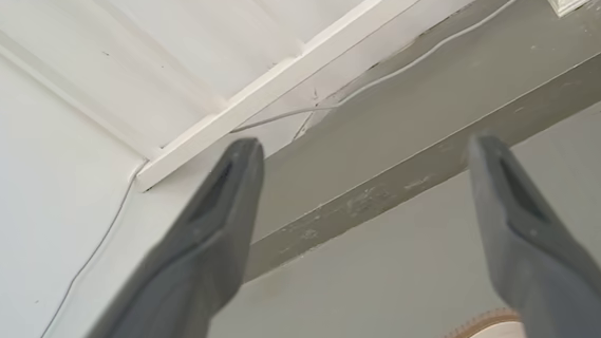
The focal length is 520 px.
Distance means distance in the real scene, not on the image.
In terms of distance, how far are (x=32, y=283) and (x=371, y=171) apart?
670 mm

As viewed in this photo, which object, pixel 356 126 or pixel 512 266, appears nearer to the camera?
pixel 512 266

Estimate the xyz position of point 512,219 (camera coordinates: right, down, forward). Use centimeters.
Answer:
(3.6, 0.9, 8.6)

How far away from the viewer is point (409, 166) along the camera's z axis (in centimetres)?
77.8

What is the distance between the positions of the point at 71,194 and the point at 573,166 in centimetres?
85.9

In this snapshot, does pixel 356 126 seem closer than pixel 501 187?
No

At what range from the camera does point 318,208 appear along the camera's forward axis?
86.4 cm

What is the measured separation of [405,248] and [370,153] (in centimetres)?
16.8

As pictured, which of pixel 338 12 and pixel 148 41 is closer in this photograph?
pixel 148 41

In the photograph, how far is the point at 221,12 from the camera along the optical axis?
1.051 meters

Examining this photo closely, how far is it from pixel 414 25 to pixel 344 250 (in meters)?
0.458

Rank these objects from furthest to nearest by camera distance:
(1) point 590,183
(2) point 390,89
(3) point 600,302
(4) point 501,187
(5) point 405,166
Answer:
(2) point 390,89, (5) point 405,166, (1) point 590,183, (4) point 501,187, (3) point 600,302

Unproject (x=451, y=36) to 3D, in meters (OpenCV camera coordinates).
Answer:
(0.261, -0.228, 0.864)

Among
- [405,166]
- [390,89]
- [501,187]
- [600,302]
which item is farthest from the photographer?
[390,89]

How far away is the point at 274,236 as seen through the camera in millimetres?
917

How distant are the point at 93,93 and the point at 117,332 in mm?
992

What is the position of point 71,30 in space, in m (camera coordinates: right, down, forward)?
(-0.413, -0.250, 0.946)

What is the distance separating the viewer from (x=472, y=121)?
0.713 meters

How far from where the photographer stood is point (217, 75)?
115.2 centimetres

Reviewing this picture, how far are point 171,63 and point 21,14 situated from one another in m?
0.288

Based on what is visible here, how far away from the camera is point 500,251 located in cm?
8.9

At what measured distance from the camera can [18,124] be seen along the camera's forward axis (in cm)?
94.7

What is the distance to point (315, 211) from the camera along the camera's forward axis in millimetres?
868
